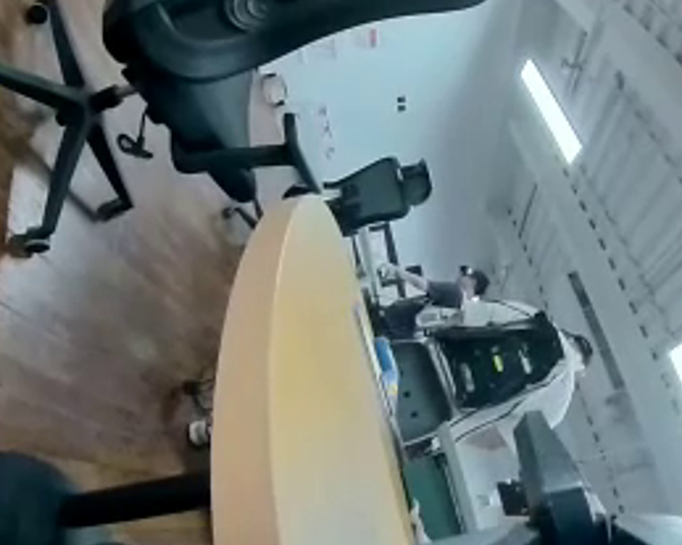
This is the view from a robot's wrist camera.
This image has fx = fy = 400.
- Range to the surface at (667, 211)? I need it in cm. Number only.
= 206.5
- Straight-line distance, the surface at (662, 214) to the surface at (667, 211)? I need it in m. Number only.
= 0.049
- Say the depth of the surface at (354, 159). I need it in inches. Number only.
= 165.8
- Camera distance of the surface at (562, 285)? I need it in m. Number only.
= 3.472
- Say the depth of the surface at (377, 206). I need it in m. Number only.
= 1.967
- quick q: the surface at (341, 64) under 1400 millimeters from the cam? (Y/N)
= N
